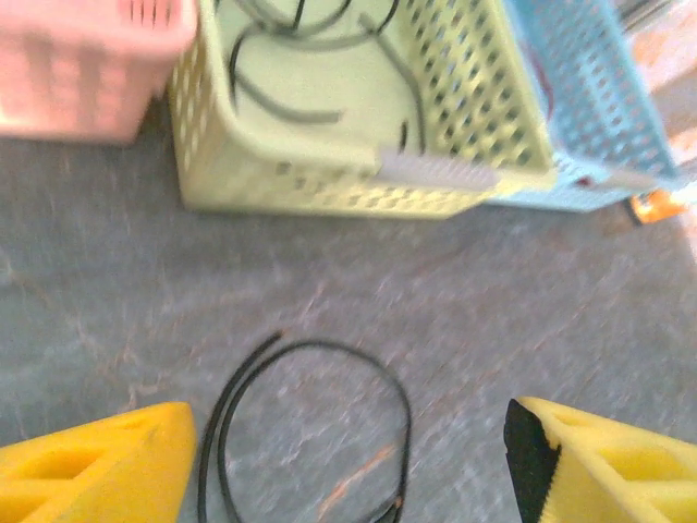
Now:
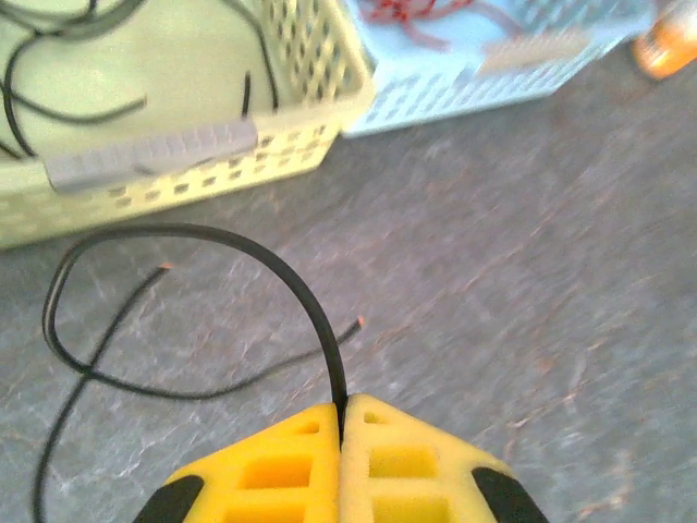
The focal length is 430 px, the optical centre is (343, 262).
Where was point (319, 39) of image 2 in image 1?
[498, 119]
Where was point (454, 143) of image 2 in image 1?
[529, 229]
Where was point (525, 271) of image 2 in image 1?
[569, 346]
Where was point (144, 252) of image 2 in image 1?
[315, 249]
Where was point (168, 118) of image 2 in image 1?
[345, 136]
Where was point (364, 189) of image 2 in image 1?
[473, 246]
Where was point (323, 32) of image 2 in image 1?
[507, 115]
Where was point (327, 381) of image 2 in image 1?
[443, 407]
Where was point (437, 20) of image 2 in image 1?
hidden
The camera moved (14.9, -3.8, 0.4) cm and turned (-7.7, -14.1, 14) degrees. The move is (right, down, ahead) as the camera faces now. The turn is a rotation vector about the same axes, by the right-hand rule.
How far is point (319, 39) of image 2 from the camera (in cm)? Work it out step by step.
In image 1: (498, 119)
Lens distortion: small
With the camera's turn undone = (498, 119) rotated by (7.7, 14.1, -14) degrees = (589, -27)
Parallax in x = 589 - 319 = 270 px
Pixels from centre = 589 - 343 = 246 px
Depth = (focal length · move right - pixels from centre · move ahead) / parallax = (430 · 14.9 - 246 · 0.4) / 270 = (6407 - 98.4) / 270 = 6308.6 / 270 = 23.4 cm
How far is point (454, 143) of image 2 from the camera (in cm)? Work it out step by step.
In image 1: (529, 229)
Lens distortion: small
With the camera's turn undone = (529, 229) rotated by (7.7, 14.1, -14) degrees = (655, 93)
Parallax in x = 655 - 454 = 201 px
Pixels from centre = 655 - 343 = 312 px
Depth = (focal length · move right - pixels from centre · move ahead) / parallax = (430 · 14.9 - 312 · 0.4) / 201 = (6407 - 124.8) / 201 = 6282.2 / 201 = 31.3 cm
